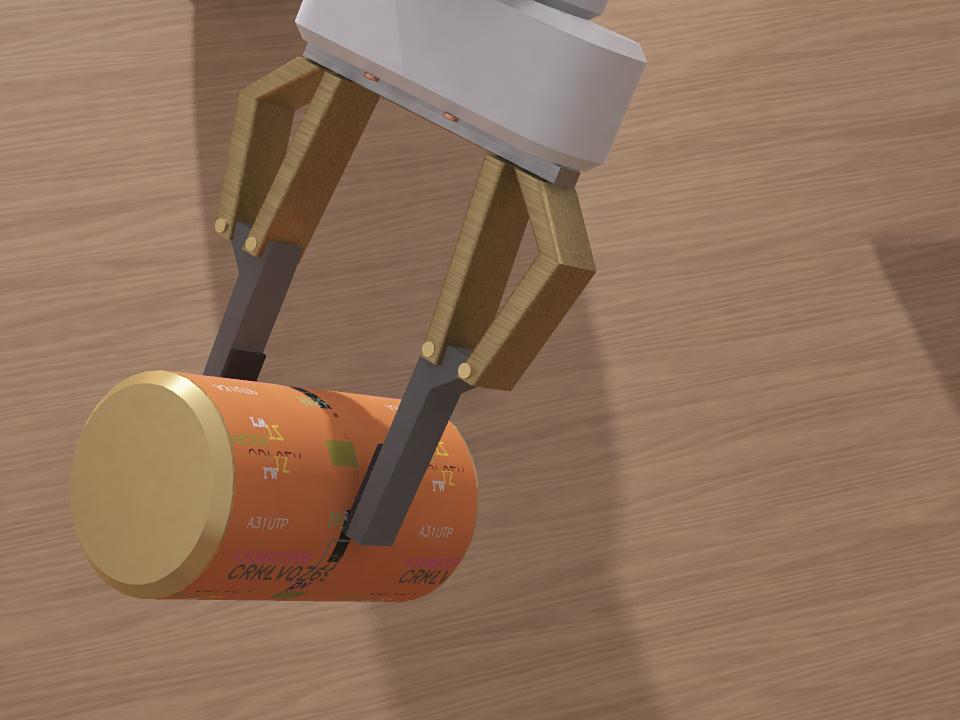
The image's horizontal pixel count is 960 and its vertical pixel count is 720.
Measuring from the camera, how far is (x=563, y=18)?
2.137ft

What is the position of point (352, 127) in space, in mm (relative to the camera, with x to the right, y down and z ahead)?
(-39, -72, 721)

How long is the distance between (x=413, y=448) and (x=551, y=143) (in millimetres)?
101

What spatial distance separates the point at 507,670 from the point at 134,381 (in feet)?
1.254

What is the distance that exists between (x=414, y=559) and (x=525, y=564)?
318 millimetres

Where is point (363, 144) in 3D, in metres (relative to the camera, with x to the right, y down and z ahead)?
(-0.055, -0.102, 1.103)

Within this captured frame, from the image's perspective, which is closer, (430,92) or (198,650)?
(430,92)

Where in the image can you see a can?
(256, 494)

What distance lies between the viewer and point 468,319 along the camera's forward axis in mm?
678

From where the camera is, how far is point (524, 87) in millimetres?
654

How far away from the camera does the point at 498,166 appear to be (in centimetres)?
66.6

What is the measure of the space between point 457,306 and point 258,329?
8.8cm

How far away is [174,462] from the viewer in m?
0.663

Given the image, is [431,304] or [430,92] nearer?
[430,92]

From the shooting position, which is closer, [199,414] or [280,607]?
[199,414]

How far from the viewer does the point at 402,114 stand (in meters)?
1.115

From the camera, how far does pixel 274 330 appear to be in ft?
3.455

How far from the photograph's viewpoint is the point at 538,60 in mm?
652
